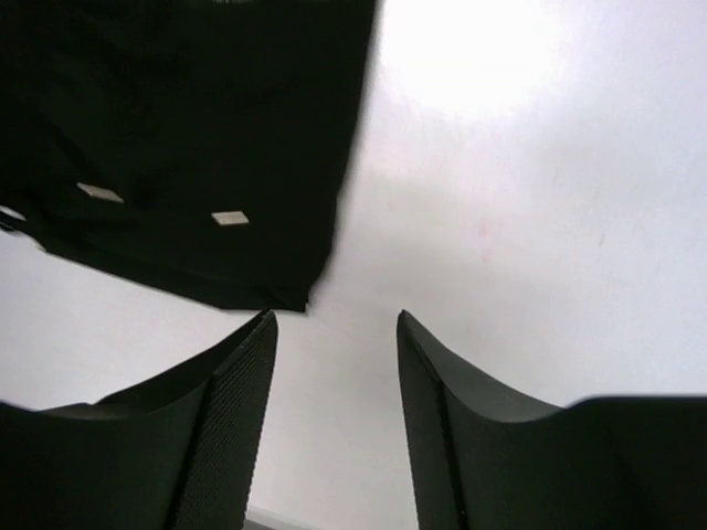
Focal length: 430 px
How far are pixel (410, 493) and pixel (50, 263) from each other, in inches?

Close to 14.2 in.

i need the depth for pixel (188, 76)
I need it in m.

Depth: 0.283 m.

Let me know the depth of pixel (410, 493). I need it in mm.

The depth is 362 mm.

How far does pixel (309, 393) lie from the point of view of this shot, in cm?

Pixel (309, 393) sits about 35.2 cm away.

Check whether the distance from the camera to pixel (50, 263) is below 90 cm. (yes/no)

yes

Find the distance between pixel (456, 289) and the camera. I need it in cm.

It's 31.2 cm away.

